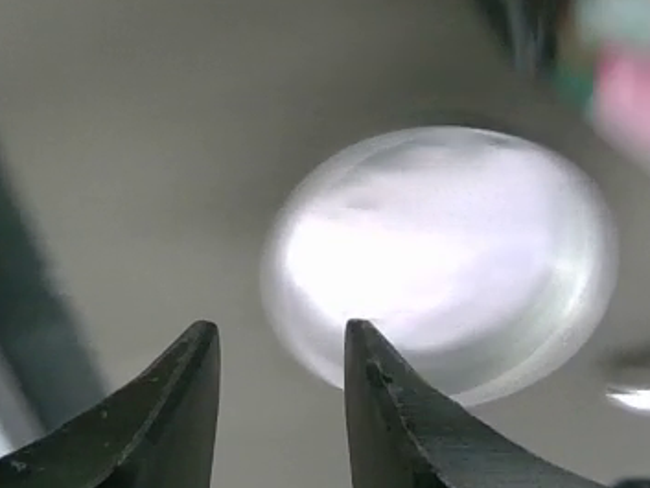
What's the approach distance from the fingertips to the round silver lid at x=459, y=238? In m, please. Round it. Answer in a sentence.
The gripper's remaining advance to be level with the round silver lid at x=459, y=238 is 0.05 m.
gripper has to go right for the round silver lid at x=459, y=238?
Yep
